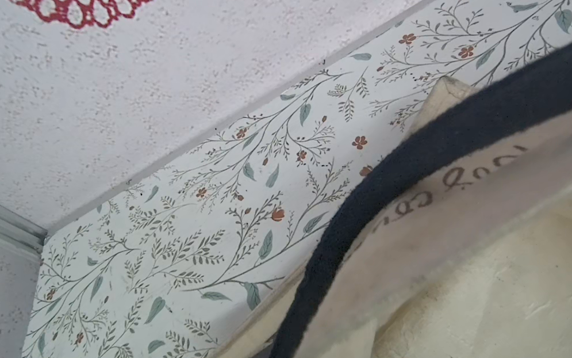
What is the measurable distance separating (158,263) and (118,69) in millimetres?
235

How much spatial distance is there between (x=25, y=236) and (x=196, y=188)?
13.05 inches

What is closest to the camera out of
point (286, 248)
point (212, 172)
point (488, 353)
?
point (488, 353)

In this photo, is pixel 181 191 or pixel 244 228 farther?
pixel 181 191

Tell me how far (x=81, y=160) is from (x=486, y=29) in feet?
1.844

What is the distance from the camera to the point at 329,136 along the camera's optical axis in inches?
17.83

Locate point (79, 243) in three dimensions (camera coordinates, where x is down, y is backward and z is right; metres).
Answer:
(0.089, -0.568, -0.302)

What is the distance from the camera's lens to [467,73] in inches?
16.02

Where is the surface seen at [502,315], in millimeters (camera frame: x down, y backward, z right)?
(93, -278, 158)

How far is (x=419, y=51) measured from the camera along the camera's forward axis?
0.455 m

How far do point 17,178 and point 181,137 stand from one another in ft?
0.800

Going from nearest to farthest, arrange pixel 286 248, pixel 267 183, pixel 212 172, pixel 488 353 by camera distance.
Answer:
pixel 488 353 < pixel 286 248 < pixel 267 183 < pixel 212 172

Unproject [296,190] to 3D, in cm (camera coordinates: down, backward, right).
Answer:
(1.3, -43.5, 1.1)

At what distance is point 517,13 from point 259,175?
33.3 centimetres

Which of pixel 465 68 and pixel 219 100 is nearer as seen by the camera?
pixel 465 68

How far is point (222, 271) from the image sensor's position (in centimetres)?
42.5

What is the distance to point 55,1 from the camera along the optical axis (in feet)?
1.398

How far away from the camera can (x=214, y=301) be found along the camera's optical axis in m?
0.409

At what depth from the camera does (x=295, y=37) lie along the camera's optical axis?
52.5 centimetres

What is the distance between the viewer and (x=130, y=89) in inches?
20.44

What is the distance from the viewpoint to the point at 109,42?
472mm

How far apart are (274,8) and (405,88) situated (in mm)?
192

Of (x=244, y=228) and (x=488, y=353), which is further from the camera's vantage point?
(x=244, y=228)
